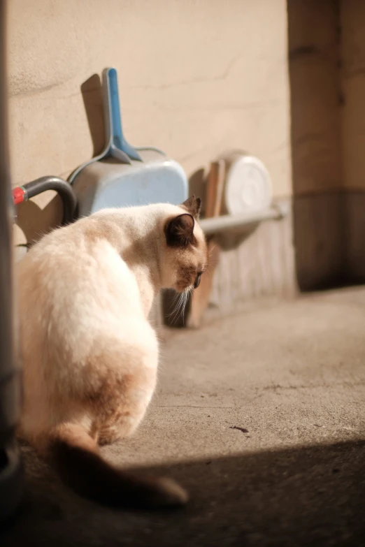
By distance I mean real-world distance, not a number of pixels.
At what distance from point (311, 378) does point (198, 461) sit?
84 centimetres

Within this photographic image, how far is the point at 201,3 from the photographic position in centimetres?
298

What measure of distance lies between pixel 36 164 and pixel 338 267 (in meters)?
2.12

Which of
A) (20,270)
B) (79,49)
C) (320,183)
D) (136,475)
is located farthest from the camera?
(320,183)

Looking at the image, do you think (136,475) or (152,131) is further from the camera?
(152,131)

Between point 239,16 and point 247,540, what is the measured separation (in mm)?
2614

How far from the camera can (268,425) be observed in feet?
6.68

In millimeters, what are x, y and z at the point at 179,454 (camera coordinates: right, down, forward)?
(-9, 541, 1823)

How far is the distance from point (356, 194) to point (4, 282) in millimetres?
2862

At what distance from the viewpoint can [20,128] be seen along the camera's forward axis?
2.47 meters

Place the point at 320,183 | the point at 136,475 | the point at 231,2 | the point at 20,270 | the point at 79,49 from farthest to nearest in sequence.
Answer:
1. the point at 320,183
2. the point at 231,2
3. the point at 79,49
4. the point at 20,270
5. the point at 136,475

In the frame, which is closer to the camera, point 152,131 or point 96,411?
point 96,411

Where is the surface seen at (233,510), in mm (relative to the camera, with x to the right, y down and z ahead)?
(127, 584, 1503)

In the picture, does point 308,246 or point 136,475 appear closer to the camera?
point 136,475

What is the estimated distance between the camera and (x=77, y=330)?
5.44ft

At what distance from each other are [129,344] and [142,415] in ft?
0.83

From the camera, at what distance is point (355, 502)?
1.54m

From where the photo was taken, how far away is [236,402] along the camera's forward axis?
7.40 ft

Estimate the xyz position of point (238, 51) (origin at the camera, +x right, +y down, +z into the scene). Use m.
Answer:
(0.29, -1.16, 3.17)

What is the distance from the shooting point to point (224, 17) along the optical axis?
309 centimetres

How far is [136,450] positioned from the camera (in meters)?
1.83

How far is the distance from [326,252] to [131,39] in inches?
70.9

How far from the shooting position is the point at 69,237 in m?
1.85
